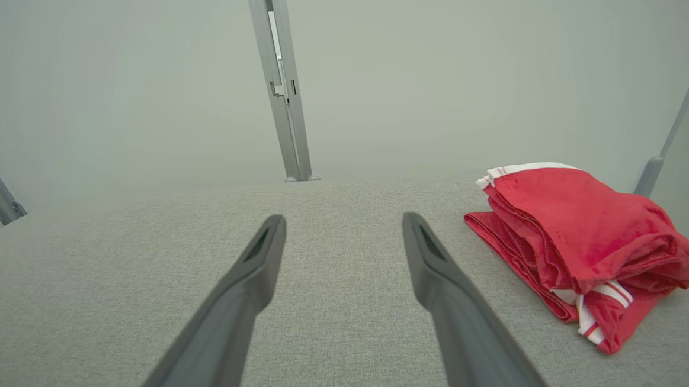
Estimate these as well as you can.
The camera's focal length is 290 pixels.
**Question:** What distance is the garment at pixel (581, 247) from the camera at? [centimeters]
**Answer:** 25.6 centimeters

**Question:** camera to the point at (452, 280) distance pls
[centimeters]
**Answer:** 8.2 centimeters

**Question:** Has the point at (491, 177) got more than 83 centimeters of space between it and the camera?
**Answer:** no

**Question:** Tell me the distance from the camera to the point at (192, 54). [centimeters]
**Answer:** 69.4 centimeters

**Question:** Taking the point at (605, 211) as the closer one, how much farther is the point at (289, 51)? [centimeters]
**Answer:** 40.0 centimeters

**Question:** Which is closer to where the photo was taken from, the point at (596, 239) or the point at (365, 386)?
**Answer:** the point at (365, 386)

